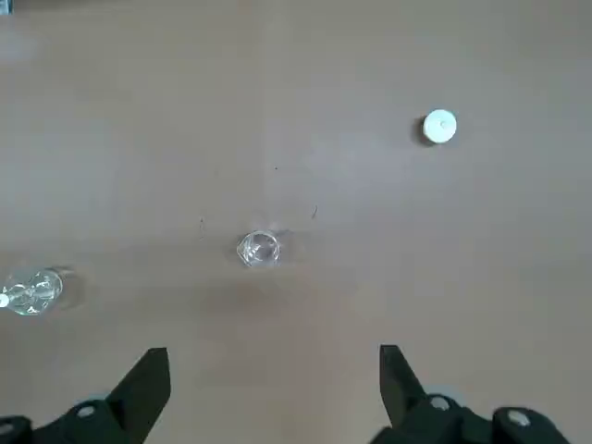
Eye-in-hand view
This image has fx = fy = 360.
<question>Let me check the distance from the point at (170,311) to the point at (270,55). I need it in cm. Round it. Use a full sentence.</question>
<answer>The Euclidean distance from the point at (170,311) to the point at (270,55) measures 47 cm.</answer>
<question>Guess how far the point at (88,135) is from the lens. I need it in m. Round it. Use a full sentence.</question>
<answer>From the lens, the point at (88,135) is about 0.60 m away.</answer>
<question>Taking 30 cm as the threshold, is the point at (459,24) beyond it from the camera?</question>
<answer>Yep.</answer>
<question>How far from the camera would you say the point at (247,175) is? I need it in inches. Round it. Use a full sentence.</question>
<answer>The camera sees the point at (247,175) at a depth of 24 in.</answer>
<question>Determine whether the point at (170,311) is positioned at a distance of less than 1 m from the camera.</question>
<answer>Yep.</answer>
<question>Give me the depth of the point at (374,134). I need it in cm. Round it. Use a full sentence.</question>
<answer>The point at (374,134) has a depth from the camera of 60 cm.</answer>
